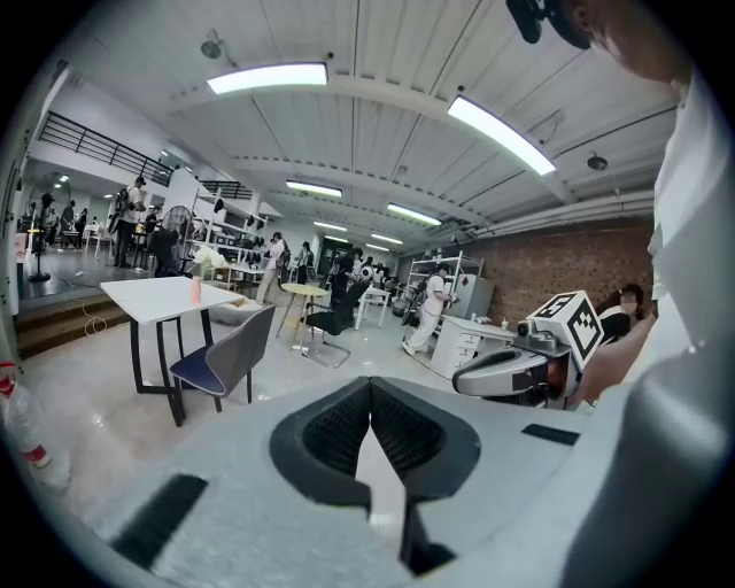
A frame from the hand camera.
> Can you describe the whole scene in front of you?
You are looking through a wide-angle lens at a large, busy indoor workspace with a white ceiling and a brick wall on the right. Tables, chairs and shelves are spread over a shiny floor, and several people are standing around in the background. Dark gripper fingers are in the foreground, with a pale surface beneath them and a person close by on the right.
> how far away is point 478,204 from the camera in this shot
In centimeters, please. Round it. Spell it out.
Two hundred eighty-eight centimetres
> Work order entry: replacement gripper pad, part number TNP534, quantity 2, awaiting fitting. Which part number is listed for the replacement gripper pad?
TNP534
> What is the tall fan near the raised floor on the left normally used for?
It is normally used to move air and keep people cool.
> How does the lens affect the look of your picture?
The fisheye lens bends straight lines and leaves the corners dark.
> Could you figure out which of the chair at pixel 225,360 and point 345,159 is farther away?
Point 345,159
